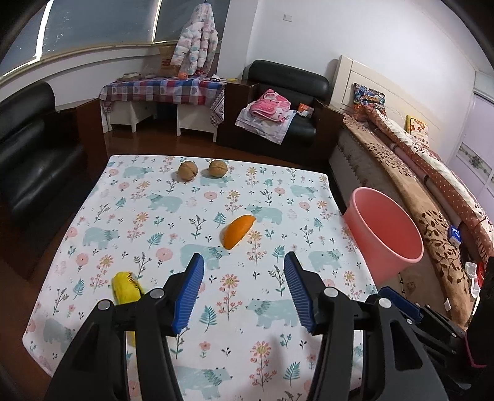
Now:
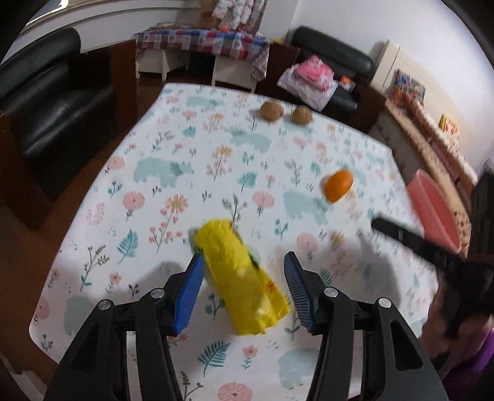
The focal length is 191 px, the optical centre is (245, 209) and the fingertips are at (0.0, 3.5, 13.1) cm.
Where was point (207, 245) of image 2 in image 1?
[116, 288]
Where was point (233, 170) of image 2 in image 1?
[145, 232]
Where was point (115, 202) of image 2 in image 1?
[71, 260]
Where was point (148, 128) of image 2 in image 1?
[93, 202]
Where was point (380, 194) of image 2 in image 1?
[299, 227]
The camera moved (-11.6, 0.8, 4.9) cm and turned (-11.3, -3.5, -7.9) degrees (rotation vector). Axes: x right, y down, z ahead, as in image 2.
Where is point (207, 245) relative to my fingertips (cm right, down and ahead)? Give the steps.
In image 1: (116, 288)
Lens distortion: too large to triangulate
Depth by eye ≈ 13.9 cm
Right of the camera ≈ -2.9 cm
Down from the camera ≈ 2.7 cm
From the fingertips = (right, down, depth) - fingertips = (-2.9, 2.7, 13.9) - (0.0, 3.5, 13.1) = (-2.9, -0.8, 0.8) cm
Between the fingers? maybe
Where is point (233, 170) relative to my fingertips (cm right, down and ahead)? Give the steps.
In image 1: (145, 232)
Lens distortion: too large to triangulate
Depth by eye ≈ 21.0 cm
Right of the camera = (x - centre x) × depth / focal length = (233 - 245) × 21.0 / 191 = -1.3 cm
Down from the camera = (y - centre y) × depth / focal length = (170 - 209) × 21.0 / 191 = -4.3 cm
From the fingertips = (right, down, depth) - fingertips = (-1.3, -4.3, 21.0) - (0.0, 3.5, 13.1) = (-1.3, -7.8, 7.9) cm
Between the fingers? no
